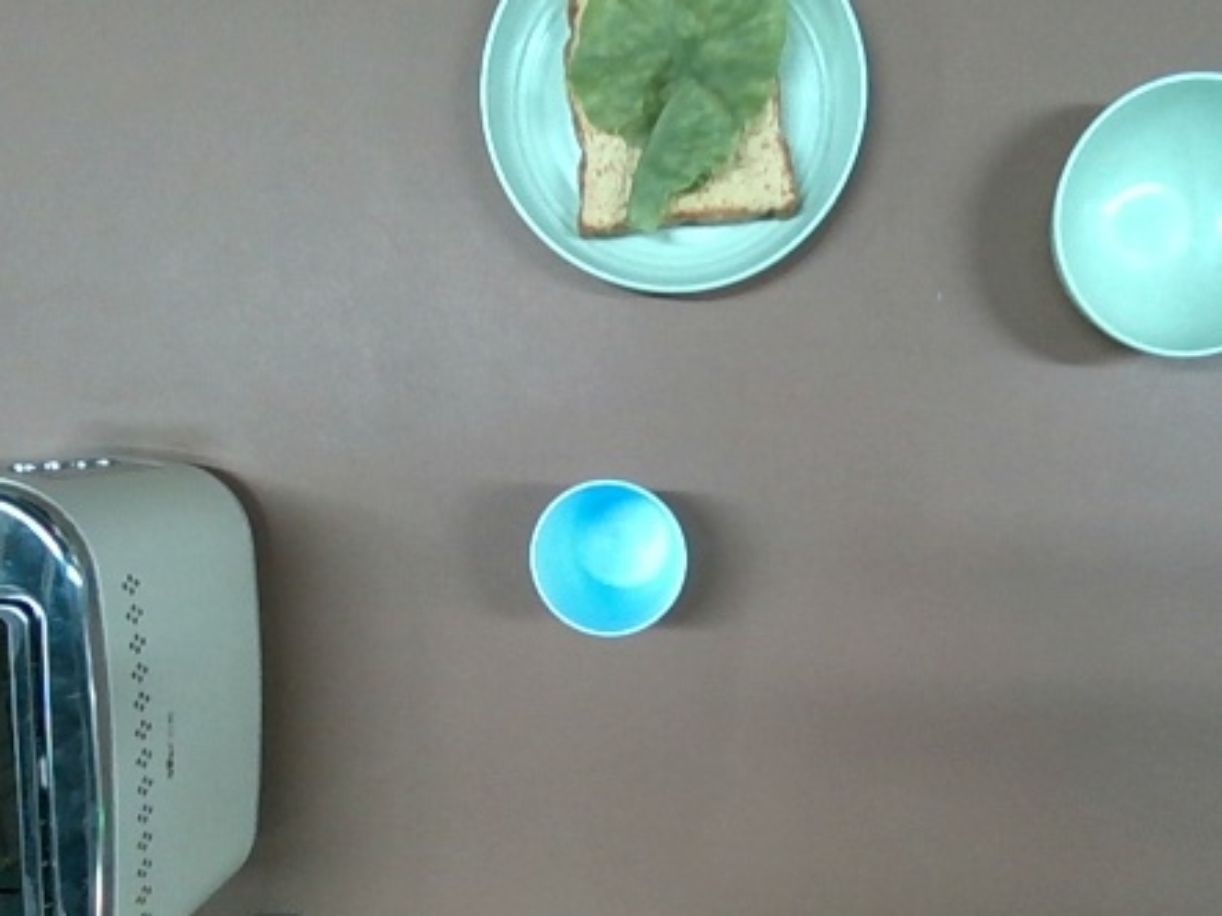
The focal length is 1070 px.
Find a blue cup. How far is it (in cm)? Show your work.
Position in the image: (611, 547)
Opposite edges: (608, 481), (608, 635)
Apparent span = 635 − 481 = 154 px
Real span ≈ 8.4 cm
Distance from the camera = focal length × real span / apparent span = 1070 × 8.4 / 154 = 58.4 cm
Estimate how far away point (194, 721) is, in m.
0.53
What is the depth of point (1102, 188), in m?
0.56
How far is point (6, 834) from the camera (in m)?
0.47
